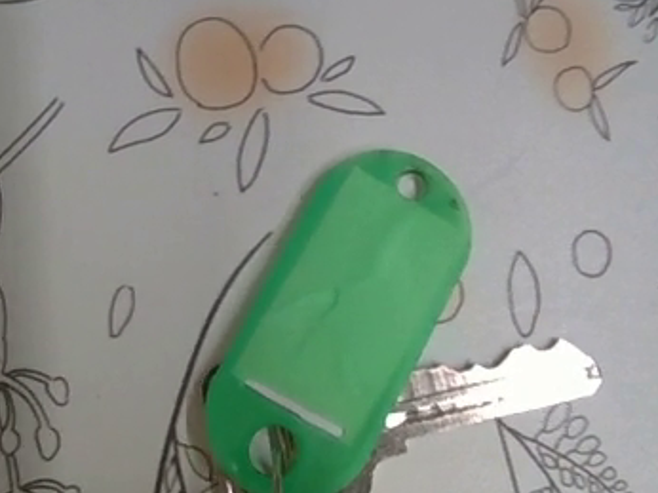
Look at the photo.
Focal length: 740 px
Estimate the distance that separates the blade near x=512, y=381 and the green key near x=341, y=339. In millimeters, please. 25 mm.
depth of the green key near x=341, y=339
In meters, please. 0.095 m.
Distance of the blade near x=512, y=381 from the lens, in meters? 0.101 m.
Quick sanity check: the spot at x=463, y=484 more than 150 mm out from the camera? No.
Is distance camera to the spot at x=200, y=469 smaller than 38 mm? No.
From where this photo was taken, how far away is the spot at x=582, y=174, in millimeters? 106 mm.
